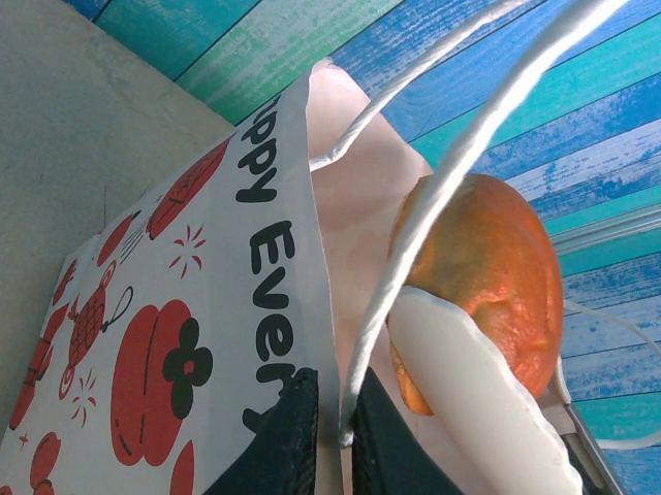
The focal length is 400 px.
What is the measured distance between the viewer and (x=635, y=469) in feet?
2.176

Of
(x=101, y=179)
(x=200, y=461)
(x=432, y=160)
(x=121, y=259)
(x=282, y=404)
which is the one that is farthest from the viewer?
(x=432, y=160)

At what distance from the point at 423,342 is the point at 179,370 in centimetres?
7.6

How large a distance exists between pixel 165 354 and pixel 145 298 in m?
0.033

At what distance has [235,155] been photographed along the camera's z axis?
0.150 metres

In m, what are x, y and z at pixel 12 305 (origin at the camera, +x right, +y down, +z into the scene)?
(-0.214, 0.039, 0.267)

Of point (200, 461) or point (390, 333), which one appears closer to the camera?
point (200, 461)

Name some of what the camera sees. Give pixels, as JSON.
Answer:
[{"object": "white cord handle", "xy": [465, 155]}]

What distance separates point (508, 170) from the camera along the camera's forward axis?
671mm

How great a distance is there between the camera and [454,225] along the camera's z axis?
12.4 cm

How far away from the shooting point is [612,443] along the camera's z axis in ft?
2.273

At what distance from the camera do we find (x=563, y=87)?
20.71 inches

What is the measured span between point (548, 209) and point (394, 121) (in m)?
0.408

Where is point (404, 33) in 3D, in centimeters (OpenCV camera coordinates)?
(8.1, -24.1, 45.0)

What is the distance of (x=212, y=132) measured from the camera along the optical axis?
0.484m

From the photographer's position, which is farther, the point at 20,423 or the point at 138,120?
the point at 138,120

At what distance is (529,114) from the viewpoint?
0.566 meters

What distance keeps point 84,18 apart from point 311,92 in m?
0.368
